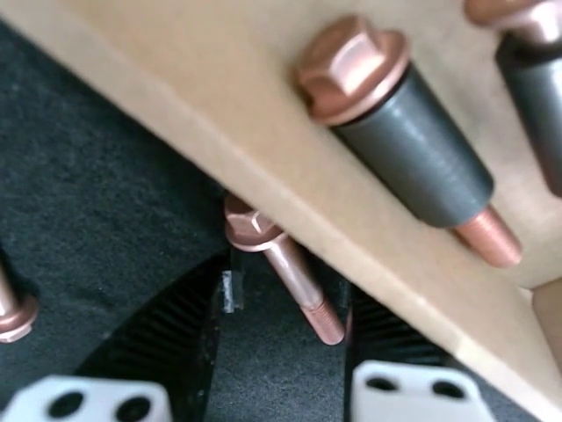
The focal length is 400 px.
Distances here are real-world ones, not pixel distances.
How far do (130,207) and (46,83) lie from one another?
42 mm

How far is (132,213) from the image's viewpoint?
0.129 meters

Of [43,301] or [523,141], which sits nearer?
[523,141]

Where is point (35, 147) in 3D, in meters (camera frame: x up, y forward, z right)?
(0.019, 0.121, -0.074)

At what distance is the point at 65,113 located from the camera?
113 millimetres

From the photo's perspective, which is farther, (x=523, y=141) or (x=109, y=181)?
(x=109, y=181)

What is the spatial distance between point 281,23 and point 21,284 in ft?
0.489

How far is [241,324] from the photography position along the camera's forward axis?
0.151 meters

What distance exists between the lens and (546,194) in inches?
3.95

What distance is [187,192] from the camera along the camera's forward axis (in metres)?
0.120

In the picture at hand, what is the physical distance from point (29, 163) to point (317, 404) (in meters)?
0.145

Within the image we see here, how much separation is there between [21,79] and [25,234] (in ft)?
0.198

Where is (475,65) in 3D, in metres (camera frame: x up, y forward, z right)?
(0.031, 0.085, 0.042)

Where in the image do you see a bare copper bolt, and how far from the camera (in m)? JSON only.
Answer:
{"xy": [281, 265], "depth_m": 0.115}

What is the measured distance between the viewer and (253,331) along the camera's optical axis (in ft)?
0.500

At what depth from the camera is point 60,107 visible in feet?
0.367

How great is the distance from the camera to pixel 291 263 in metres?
0.115

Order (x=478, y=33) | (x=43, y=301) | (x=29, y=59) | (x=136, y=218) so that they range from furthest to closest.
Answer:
(x=43, y=301) > (x=136, y=218) > (x=29, y=59) > (x=478, y=33)
